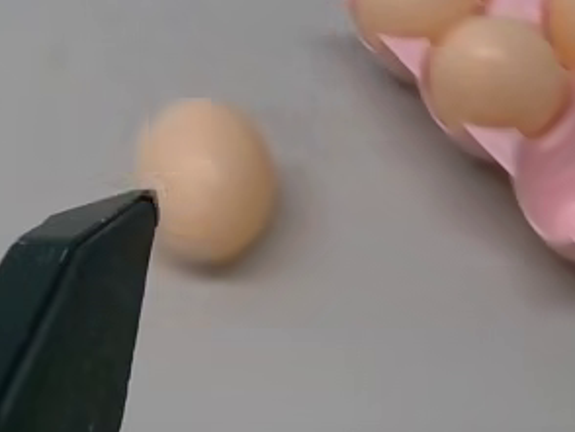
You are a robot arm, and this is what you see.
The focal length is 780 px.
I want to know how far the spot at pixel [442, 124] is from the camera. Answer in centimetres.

21.3 centimetres

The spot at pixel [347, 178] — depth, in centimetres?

23.0 centimetres

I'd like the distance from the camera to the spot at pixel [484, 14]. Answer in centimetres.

23.1 centimetres

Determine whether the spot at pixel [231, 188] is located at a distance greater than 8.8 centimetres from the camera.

yes

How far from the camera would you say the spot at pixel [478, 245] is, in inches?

8.4 inches

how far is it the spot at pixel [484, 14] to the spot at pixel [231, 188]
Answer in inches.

4.0 inches

